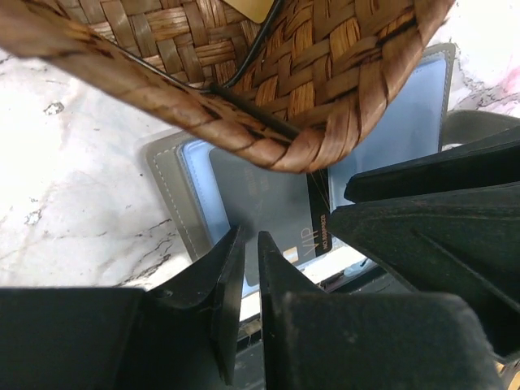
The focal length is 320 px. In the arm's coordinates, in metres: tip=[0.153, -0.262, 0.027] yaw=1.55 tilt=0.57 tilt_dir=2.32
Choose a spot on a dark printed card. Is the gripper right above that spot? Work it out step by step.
Dark printed card: at (286, 205)
Spot straight below the gripper: (243, 232)
Gap right in the image: about 0.023 m
Gap up in the image: about 0.009 m
Image right, in the arm's axes = (cos(yaw), sin(yaw)) = (cos(1.55), sin(1.55)) = (0.021, 1.000)
Image up, in the arm's axes = (-sin(yaw), cos(yaw)) = (-1.000, 0.021)
Move = gap right * image right + gap up * image up = 0.023 * (0.021, 1.000) + 0.009 * (-1.000, 0.021) = (-0.009, 0.023) m
Goal = tip + move = (0.153, -0.262) + (-0.009, 0.023) = (0.144, -0.239) m
Length of the move = sqrt((-0.009)^2 + 0.023^2) = 0.025 m
Lined up (within 0.02 m)? 0.025 >= 0.02, so no
